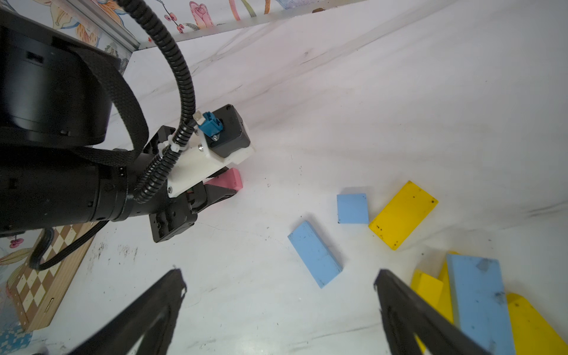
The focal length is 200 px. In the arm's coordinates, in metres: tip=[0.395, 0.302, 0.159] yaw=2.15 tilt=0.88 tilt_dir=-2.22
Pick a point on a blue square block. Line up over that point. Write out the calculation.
Blue square block: pixel (352, 208)
Where the gripper would land: (324, 265)
Offset right in the image ≈ 0.034 m
Offset up in the image ≈ 0.053 m
Image right, in the arm's axes = (cos(yaw), sin(yaw)) = (cos(2.15), sin(2.15)) = (-0.547, 0.837)
Image up, in the arm's axes = (-sin(yaw), cos(yaw)) = (-0.837, -0.547)
Move = offset right × image right + offset up × image up = 0.034 × (-0.547, 0.837) + 0.053 × (-0.837, -0.547) = (-0.063, -0.001) m
Goal = tip + move = (0.395, 0.302) + (-0.063, -0.001) = (0.332, 0.301) m
Distance to move = √((-0.063)² + (-0.001)²) = 0.063 m
Lined up already (within 0.02 m)? 0.063 ≥ 0.02, so no
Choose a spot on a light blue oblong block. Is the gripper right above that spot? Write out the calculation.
Light blue oblong block: pixel (314, 253)
Where the gripper would land: (324, 265)
Offset right in the image ≈ -0.010 m
Offset up in the image ≈ 0.011 m
Image right, in the arm's axes = (cos(yaw), sin(yaw)) = (cos(2.15), sin(2.15)) = (-0.547, 0.837)
Image up, in the arm's axes = (-sin(yaw), cos(yaw)) = (-0.837, -0.547)
Move = offset right × image right + offset up × image up = -0.010 × (-0.547, 0.837) + 0.011 × (-0.837, -0.547) = (-0.004, -0.014) m
Goal = tip + move = (0.395, 0.302) + (-0.004, -0.014) = (0.391, 0.288) m
Distance to move = √((-0.004)² + (-0.014)²) = 0.015 m
Lined up (within 0.02 m)? 0.015 < 0.02, so yes
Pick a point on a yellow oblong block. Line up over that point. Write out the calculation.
Yellow oblong block: pixel (402, 214)
Where the gripper would land: (324, 265)
Offset right in the image ≈ 0.079 m
Offset up in the image ≈ 0.046 m
Image right, in the arm's axes = (cos(yaw), sin(yaw)) = (cos(2.15), sin(2.15)) = (-0.547, 0.837)
Image up, in the arm's axes = (-sin(yaw), cos(yaw)) = (-0.837, -0.547)
Move = offset right × image right + offset up × image up = 0.079 × (-0.547, 0.837) + 0.046 × (-0.837, -0.547) = (-0.082, 0.041) m
Goal = tip + move = (0.395, 0.302) + (-0.082, 0.041) = (0.313, 0.343) m
Distance to move = √((-0.082)² + 0.041²) = 0.092 m
Lined up already (within 0.02 m)? 0.092 ≥ 0.02, so no
